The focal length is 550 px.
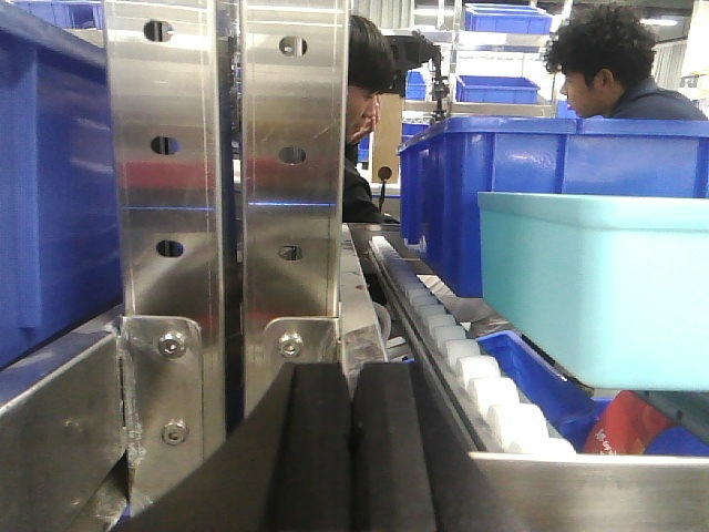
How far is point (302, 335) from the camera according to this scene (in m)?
0.283

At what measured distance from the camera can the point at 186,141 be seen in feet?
0.836

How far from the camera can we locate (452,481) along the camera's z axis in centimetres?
7.7

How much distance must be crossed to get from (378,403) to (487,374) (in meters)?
0.271

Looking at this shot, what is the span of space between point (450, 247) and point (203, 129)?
15.11 inches

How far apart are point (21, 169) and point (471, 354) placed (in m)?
0.292

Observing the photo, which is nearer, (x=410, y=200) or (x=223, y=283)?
(x=223, y=283)

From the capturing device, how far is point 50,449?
0.773ft

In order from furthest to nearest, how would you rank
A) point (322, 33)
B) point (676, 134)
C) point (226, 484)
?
1. point (676, 134)
2. point (322, 33)
3. point (226, 484)

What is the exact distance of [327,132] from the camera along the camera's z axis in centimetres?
25.3

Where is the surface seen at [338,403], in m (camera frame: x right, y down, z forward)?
(0.000, 0.029, 0.097)

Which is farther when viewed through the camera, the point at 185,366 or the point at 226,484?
the point at 185,366

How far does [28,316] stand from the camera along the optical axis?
272 millimetres

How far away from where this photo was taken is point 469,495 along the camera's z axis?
0.074 metres

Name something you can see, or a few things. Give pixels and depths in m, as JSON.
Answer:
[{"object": "blue bin", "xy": [598, 283], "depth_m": 0.301}]

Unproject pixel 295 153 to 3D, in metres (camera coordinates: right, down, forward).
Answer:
(-0.022, -0.041, 0.257)

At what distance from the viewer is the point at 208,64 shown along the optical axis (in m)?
0.246

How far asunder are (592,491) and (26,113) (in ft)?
0.985
